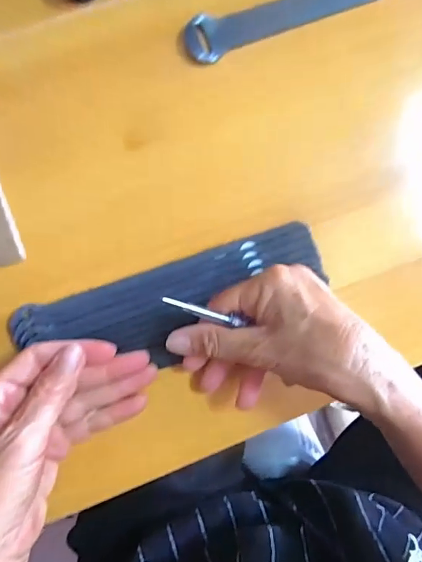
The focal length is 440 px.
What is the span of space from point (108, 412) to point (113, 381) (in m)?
0.023

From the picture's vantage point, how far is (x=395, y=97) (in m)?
0.310

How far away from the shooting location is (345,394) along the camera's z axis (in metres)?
0.226

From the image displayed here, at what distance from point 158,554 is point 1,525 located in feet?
0.536

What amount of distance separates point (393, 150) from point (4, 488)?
0.331 m

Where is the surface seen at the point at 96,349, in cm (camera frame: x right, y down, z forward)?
(-6.9, 4.3, 27.8)

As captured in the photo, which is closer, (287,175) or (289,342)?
(289,342)

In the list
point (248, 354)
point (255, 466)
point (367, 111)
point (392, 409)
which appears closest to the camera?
point (392, 409)

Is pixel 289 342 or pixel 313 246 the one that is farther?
pixel 313 246

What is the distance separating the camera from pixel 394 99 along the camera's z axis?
1.018 ft

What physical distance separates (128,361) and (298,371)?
11.1 cm

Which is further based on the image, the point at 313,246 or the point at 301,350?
the point at 313,246

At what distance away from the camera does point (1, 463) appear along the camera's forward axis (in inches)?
9.33

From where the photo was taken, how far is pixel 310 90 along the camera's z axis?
0.314 meters

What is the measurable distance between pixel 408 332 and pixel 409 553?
17.3 centimetres

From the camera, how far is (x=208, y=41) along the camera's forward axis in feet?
0.958

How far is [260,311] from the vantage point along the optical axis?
0.837 feet

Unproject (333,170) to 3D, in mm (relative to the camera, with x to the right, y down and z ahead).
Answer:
(95, -85, 335)

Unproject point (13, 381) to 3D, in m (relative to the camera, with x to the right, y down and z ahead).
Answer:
(-0.113, 0.059, 0.266)

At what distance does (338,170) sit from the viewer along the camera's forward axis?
0.334 metres

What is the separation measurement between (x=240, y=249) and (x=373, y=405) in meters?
0.132

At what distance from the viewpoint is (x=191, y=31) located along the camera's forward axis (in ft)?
0.954

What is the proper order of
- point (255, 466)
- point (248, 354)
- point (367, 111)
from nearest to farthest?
1. point (248, 354)
2. point (367, 111)
3. point (255, 466)
